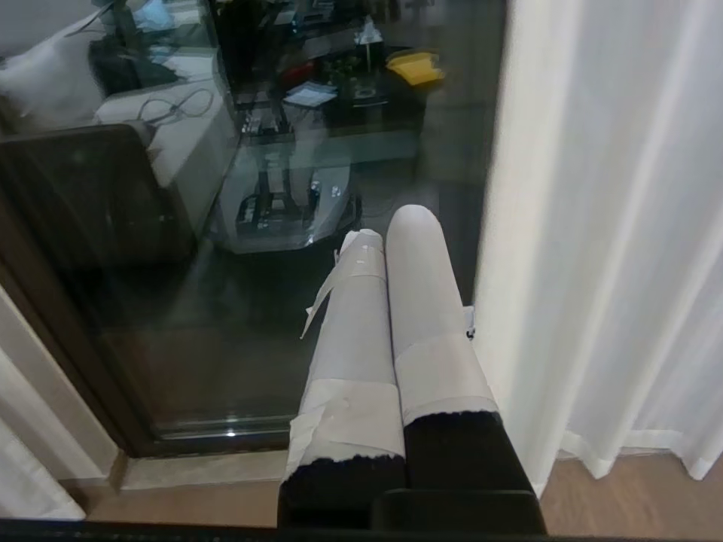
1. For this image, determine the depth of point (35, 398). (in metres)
1.046 meters
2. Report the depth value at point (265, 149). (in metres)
0.839 meters
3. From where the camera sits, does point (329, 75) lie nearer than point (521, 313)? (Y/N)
Y
